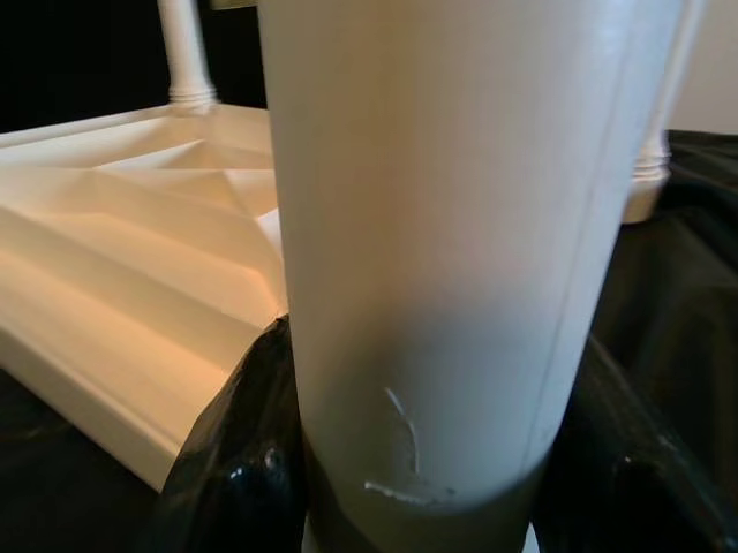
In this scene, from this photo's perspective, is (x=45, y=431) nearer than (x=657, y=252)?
Yes

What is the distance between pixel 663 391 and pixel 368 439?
6.76 inches

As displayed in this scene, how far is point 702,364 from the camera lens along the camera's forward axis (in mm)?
195

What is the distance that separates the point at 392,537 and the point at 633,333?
7.55 inches

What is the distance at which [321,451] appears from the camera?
6.1 cm

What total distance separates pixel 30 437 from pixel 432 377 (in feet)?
0.530

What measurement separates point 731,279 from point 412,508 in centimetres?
28.1

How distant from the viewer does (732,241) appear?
11.51 inches

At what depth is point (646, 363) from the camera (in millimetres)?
194

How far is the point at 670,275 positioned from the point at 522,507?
24.8 centimetres

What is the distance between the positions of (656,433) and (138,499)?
0.458ft

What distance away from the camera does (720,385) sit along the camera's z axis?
0.605ft

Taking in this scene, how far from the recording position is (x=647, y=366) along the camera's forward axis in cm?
19.2

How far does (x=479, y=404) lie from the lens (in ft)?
0.174

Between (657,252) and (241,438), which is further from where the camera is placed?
(657,252)

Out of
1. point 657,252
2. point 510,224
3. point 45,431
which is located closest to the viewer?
point 510,224

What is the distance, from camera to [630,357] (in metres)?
0.196

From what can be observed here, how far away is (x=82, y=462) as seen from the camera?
0.484 feet

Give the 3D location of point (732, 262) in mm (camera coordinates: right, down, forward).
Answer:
(216, -4, 274)

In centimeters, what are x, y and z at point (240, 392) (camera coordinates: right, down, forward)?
(-1.8, 1.7, 6.5)

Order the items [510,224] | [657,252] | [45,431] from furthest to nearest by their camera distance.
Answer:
[657,252]
[45,431]
[510,224]

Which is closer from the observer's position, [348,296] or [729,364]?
[348,296]

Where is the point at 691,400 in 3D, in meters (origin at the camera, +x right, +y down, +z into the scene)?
(0.124, 0.050, 0.177)
